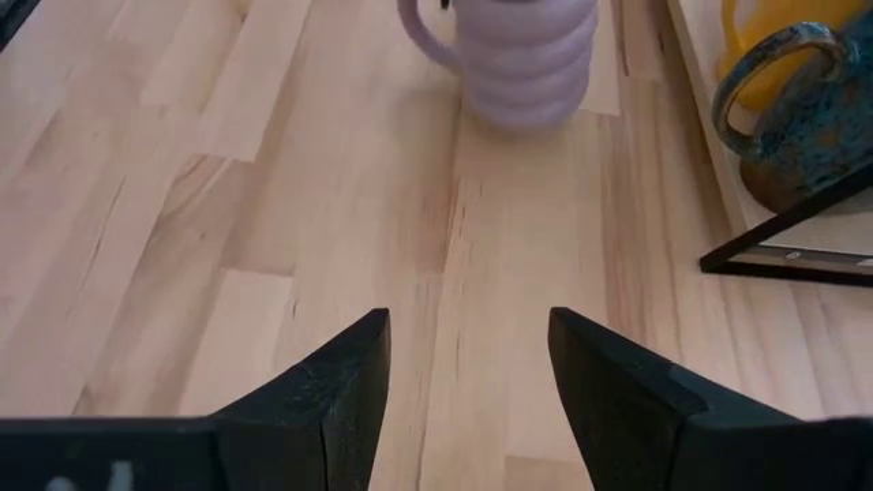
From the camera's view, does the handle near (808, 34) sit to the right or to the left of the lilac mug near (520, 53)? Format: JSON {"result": "right"}
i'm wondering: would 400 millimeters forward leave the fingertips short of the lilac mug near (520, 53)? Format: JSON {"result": false}
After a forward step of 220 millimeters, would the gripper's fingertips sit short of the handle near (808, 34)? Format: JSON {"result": false}
